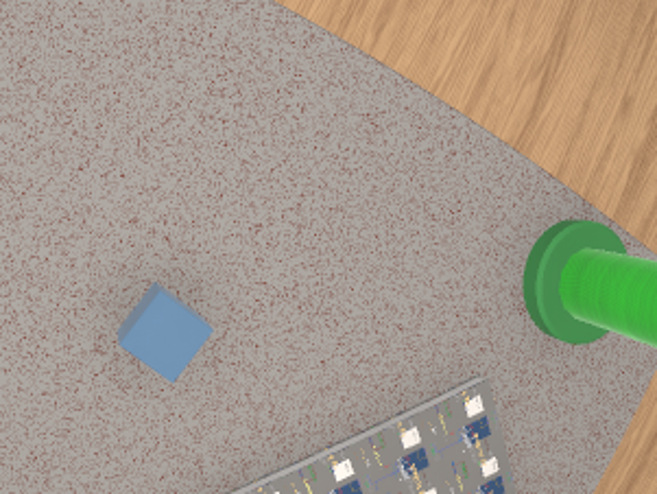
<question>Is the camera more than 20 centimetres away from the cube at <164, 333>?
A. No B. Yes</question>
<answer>B. Yes</answer>
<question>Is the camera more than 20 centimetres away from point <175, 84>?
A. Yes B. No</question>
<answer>A. Yes</answer>
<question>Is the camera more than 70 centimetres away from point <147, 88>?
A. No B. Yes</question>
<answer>A. No</answer>
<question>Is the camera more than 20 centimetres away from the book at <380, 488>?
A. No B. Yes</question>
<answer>B. Yes</answer>
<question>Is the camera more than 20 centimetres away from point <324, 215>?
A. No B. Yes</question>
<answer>B. Yes</answer>
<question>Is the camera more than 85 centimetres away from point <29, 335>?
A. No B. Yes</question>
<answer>A. No</answer>
